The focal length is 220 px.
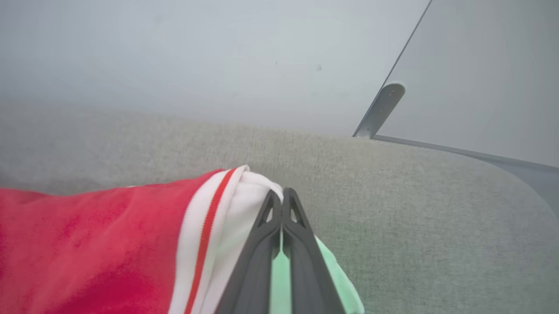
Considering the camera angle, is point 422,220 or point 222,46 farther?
point 222,46

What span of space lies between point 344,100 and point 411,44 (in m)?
0.120

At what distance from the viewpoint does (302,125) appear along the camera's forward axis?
0.432 meters

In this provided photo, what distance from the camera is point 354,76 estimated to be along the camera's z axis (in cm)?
32.8

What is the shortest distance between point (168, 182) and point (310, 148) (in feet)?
0.406

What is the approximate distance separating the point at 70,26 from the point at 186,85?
0.178 metres

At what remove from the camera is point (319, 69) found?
32.6 cm

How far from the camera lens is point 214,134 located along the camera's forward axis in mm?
202

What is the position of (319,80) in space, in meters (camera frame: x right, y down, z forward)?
(0.063, -0.147, 0.341)

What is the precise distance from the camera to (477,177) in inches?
7.46

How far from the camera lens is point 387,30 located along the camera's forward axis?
0.879 feet

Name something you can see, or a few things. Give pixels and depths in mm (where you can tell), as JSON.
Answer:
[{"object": "red cloth", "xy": [87, 244]}, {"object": "metal bracket", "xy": [380, 109], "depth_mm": 384}, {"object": "pale wall", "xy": [218, 56], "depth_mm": 327}]

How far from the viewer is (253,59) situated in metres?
0.324

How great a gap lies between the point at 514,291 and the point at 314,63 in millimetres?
325

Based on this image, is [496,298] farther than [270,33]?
No

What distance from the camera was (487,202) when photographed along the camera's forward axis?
17.7 centimetres

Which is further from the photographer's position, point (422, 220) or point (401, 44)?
point (401, 44)

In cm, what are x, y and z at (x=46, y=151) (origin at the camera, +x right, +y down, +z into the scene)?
(-21.1, -1.9, 18.7)
